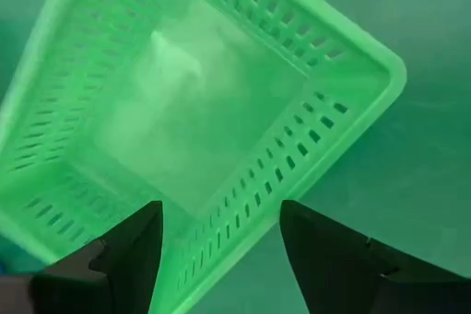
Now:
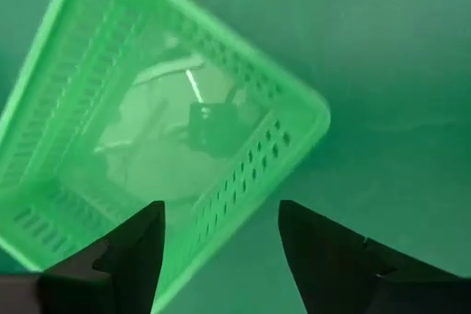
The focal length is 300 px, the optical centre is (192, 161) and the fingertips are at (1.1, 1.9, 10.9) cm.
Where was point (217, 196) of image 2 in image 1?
[243, 184]
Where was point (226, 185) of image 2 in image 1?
[251, 172]
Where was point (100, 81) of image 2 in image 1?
[115, 51]
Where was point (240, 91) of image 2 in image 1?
[270, 60]
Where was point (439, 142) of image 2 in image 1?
out of view
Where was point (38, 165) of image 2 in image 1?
[47, 148]
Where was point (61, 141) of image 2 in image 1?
[72, 120]
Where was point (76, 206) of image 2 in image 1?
[89, 193]
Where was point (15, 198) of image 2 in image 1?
[23, 183]
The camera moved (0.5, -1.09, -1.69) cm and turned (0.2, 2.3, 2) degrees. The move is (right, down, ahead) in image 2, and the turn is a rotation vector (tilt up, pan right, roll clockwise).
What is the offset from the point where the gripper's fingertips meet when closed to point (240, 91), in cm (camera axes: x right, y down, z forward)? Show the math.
Same point in image 1: (270, 60)
Lens distortion: small
Corrected for the turn = (270, 60) rotated by (-0.2, -2.3, -2) degrees = (254, 60)
Disparity in y = 60 − 91 = -31 px
Pixels from centre = 60 − 161 = -101 px
Depth = (focal length × move down − pixels from centre × move ahead) / disparity = (300 × (-1.09) − (-101) × (-1.69)) / (-31) = (-327 − 170.69) / (-31) = -497.69 / (-31) = 16.1 cm
Right of the camera = (x − centre x) × depth / focal length = (240 − 192) × 16.1 / 300 = 2.6 cm
Down from the camera = (y − centre y) × depth / focal length = (91 − 161) × 16.1 / 300 = -3.8 cm
From the fingertips = (right, down, depth) − fingertips = (2.6, -3.8, 16.1) − (1.1, 1.9, 10.9) = (1.5, -5.7, 5.2) cm
If I closed now, would that point be between the fingertips? no
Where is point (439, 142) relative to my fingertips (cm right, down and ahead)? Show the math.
Same point in image 1: out of view, so can't triangulate
Depth ≈ 14.3 cm
Right of the camera = (x − centre x) × depth / focal length = (439 − 192) × 14.3 / 300 = 11.8 cm
Down from the camera = (y − centre y) × depth / focal length = (142 − 161) × 14.3 / 300 = -0.9 cm
From the fingertips = (right, down, depth) − fingertips = (11.8, -0.9, 14.3) − (1.1, 1.9, 10.9) = (10.7, -2.8, 3.4) cm
If I closed now, would that point be between the fingertips? no
